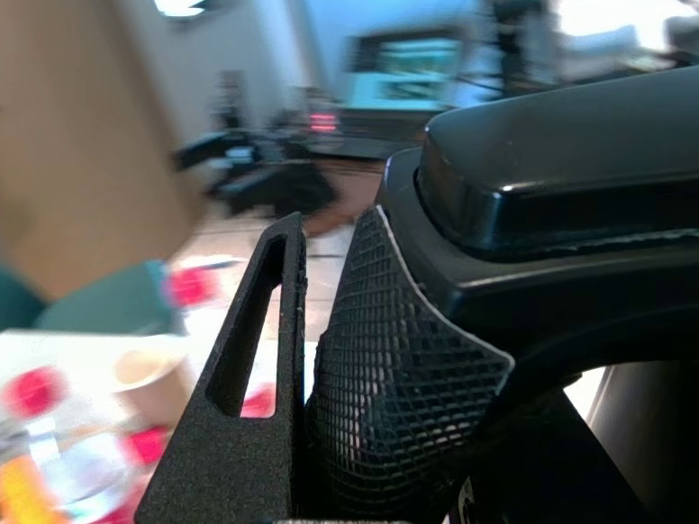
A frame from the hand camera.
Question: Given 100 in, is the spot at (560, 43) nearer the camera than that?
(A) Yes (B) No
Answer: A

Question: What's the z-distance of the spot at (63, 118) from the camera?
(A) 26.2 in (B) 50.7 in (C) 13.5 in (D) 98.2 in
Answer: D

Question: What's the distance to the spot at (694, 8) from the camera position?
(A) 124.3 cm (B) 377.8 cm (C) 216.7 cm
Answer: A

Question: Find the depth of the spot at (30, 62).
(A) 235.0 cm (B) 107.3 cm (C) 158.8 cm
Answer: A

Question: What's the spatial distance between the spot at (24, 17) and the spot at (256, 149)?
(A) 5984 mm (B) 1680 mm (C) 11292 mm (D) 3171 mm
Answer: B

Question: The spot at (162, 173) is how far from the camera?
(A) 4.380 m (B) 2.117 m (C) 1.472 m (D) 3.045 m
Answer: D

